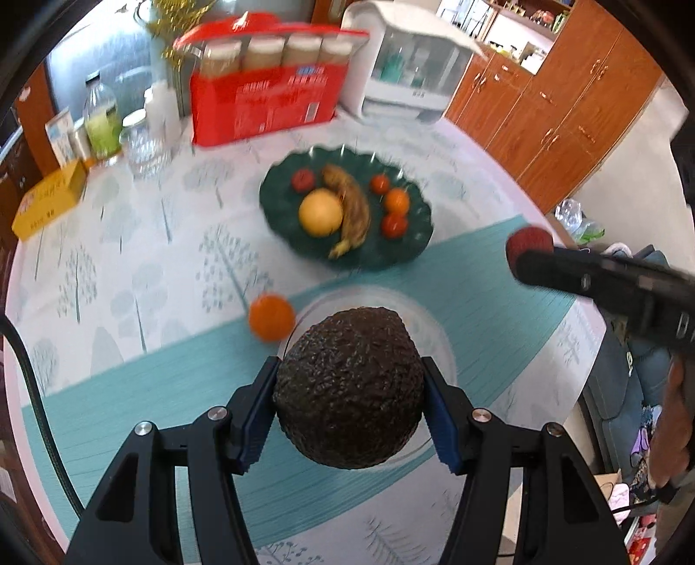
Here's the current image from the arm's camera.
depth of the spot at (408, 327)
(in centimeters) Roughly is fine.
31 cm

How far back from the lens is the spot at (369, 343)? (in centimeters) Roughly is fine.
9 cm

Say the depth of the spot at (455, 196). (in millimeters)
449 mm

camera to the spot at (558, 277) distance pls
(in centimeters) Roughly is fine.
9 cm

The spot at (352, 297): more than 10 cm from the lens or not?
Yes

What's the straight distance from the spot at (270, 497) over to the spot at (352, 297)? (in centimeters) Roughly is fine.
24 cm

